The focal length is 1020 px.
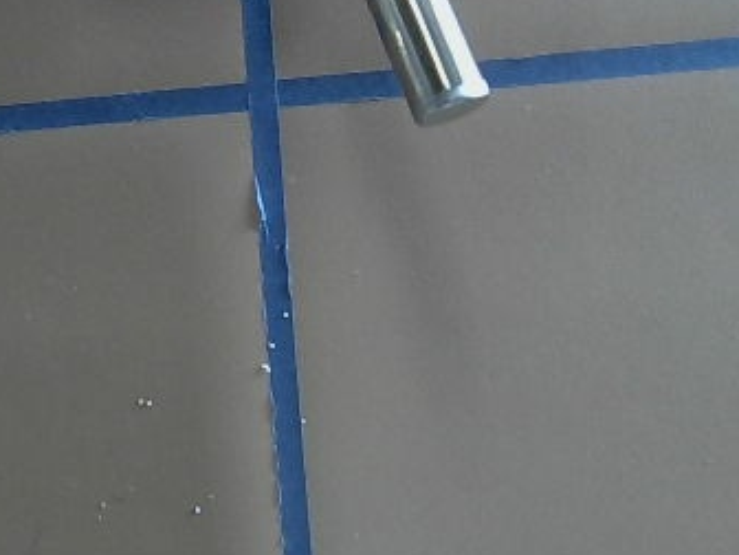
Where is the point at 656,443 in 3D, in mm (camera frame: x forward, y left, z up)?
(360, -96, -56)

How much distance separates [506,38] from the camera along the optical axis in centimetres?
35.0

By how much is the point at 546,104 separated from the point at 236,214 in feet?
0.369

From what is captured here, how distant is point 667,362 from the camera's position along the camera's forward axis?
359mm

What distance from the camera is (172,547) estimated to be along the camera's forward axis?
36.0 centimetres

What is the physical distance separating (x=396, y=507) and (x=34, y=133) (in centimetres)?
18.2

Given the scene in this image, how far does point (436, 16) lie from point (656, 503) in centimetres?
20.1

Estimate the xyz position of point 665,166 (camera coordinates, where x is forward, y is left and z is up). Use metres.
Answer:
(0.354, -0.099, 0.038)

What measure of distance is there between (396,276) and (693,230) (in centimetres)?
10.0

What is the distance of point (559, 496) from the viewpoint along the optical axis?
361 millimetres

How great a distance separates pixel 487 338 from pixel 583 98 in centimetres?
8.8

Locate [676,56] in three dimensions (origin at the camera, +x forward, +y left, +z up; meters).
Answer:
(0.351, -0.103, 0.075)

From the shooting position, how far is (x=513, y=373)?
35.8cm

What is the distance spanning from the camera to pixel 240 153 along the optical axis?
0.350 meters

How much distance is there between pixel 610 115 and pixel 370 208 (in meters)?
0.086

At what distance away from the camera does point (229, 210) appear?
35.2 cm

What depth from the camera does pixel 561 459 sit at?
36.0 cm

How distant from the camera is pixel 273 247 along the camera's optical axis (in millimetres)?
353
